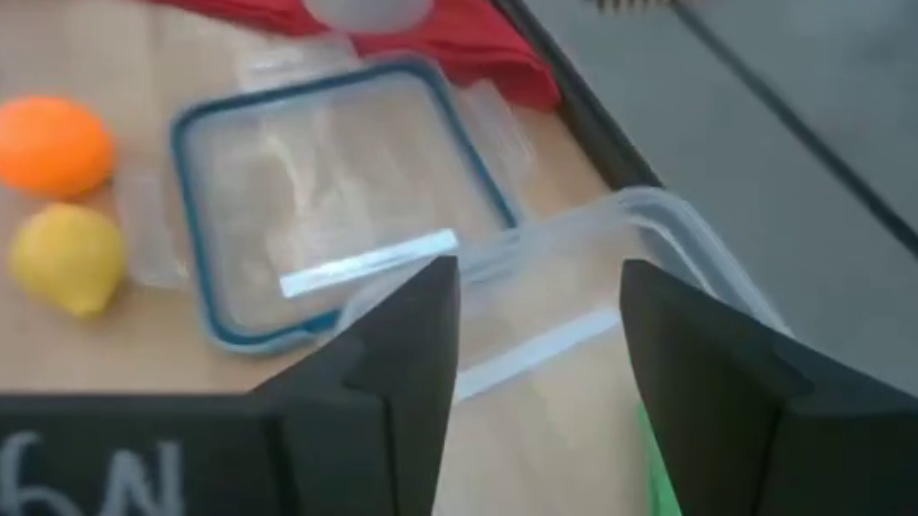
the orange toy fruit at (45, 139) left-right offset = Left: 0.23 m
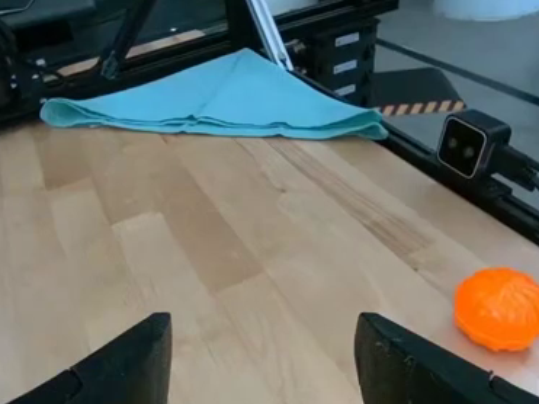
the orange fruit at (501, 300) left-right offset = Right: 0.15 m
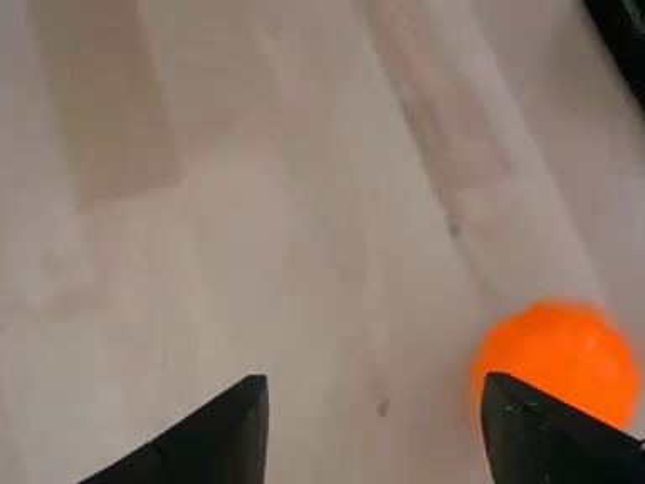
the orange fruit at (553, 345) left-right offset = Right: 0.06 m
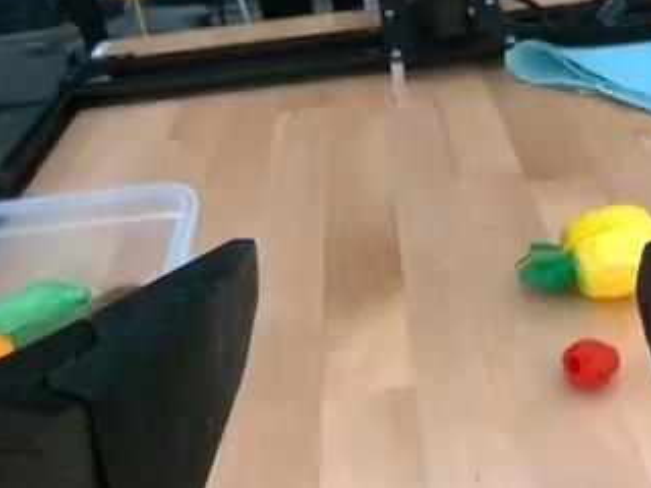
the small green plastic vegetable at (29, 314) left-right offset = Left: 0.21 m
